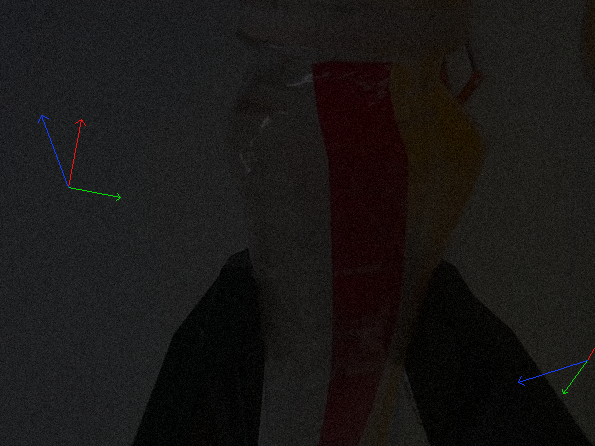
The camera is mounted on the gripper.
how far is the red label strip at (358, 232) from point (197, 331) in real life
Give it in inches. 1.3
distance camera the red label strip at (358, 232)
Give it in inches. 2.5
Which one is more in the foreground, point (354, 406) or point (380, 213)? point (380, 213)
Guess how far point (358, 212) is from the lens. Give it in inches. 2.5
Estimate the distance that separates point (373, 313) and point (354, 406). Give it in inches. 1.2
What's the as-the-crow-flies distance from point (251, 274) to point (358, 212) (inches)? 1.1
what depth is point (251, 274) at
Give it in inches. 3.0
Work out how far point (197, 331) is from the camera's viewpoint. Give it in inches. 2.6
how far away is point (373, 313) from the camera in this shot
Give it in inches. 2.9
